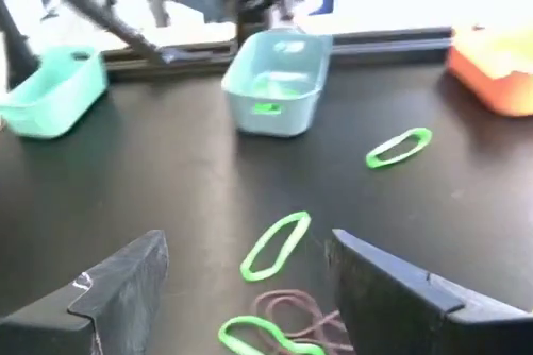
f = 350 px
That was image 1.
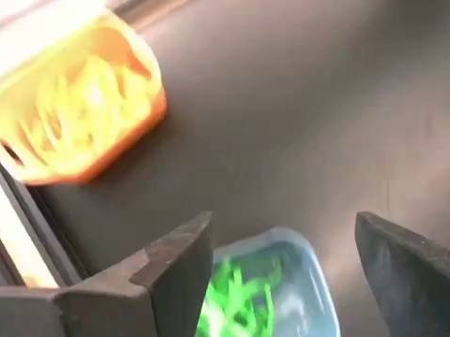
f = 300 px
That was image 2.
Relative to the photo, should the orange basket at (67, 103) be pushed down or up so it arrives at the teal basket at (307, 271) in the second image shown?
down
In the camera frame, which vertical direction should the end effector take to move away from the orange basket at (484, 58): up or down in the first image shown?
down
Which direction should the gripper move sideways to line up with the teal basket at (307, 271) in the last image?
right
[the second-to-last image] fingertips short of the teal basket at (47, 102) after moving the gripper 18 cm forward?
yep
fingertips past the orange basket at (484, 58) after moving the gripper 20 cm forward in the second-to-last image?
nope
